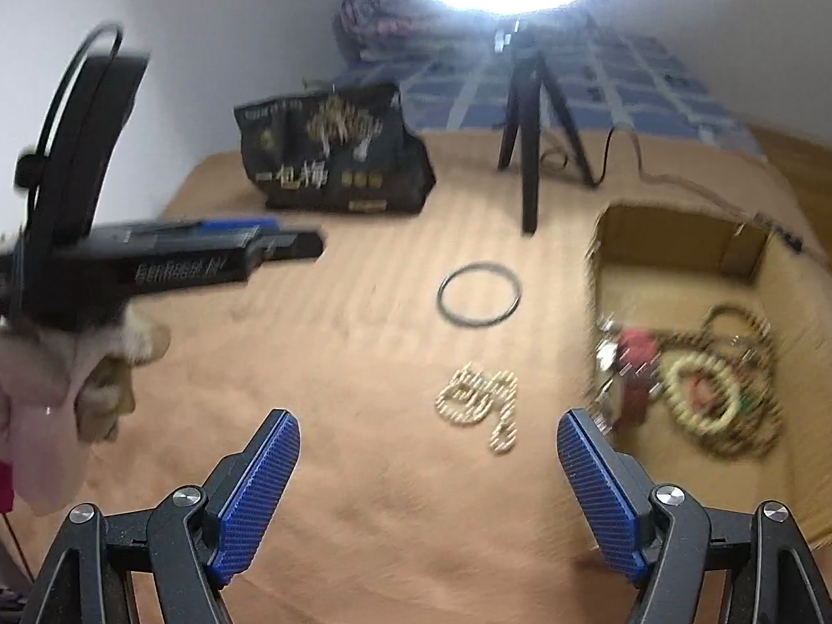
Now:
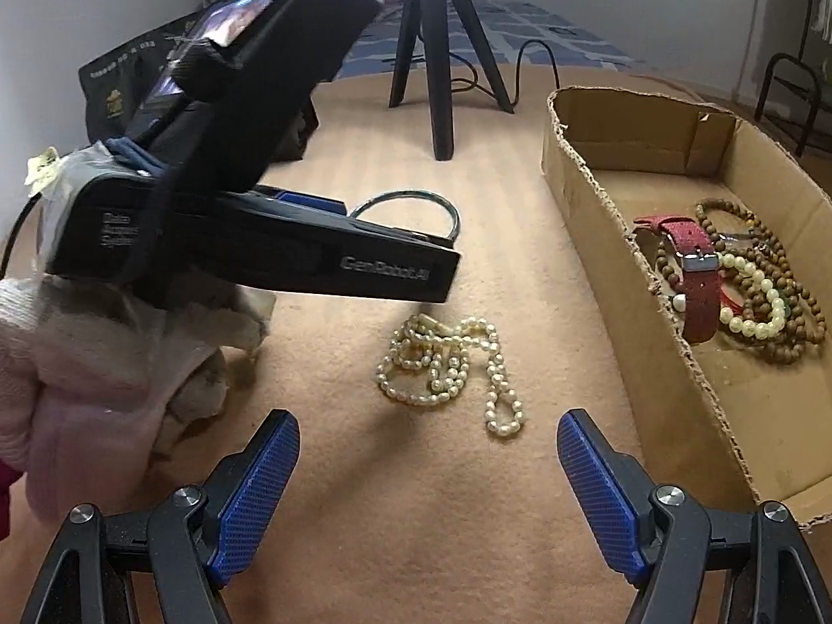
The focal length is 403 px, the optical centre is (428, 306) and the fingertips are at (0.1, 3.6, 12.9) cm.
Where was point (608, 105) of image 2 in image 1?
[649, 219]
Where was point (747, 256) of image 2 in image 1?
[731, 361]
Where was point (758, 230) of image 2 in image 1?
[756, 337]
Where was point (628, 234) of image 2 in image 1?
[601, 342]
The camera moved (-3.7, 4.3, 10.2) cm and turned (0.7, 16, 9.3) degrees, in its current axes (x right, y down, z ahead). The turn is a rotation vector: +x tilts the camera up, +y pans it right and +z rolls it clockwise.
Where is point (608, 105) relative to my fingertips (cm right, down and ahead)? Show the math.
In image 1: (649, 219)
Lens distortion: too large to triangulate
Depth by eye ≈ 22.8 cm
Right of the camera ≈ 12.2 cm
Down from the camera ≈ -13.6 cm
Offset = (right, down, depth) - fingertips = (12.2, -13.6, 22.8) - (0.1, 3.6, 12.9) = (12.1, -17.2, 9.9) cm
Would closing now pinch that exact spot? no
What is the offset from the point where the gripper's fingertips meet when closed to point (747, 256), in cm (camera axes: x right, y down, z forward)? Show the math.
In image 1: (731, 361)
Lens distortion: noticeable, but triangulation still works here
Without the rotation = (731, 361) rotated by (-0.7, -16, -9.3) degrees = (587, 323)
Parallax in x = 587 - 747 = -160 px
Pixels from centre = 587 - 428 = 159 px
Depth = (focal length · move right - pixels from centre · move ahead) / parallax = (403 · (-3.7) - 159 · 10.2) / (-160) = (-1491.1 - 1621.8) / (-160) = -3112.9 / (-160) = 19.5 cm
Right of the camera ≈ 20.2 cm
Down from the camera ≈ -3.1 cm
Offset = (right, down, depth) - fingertips = (20.2, -3.1, 19.5) - (0.1, 3.6, 12.9) = (20.1, -6.7, 6.6) cm
Would closing now pinch that exact spot? no
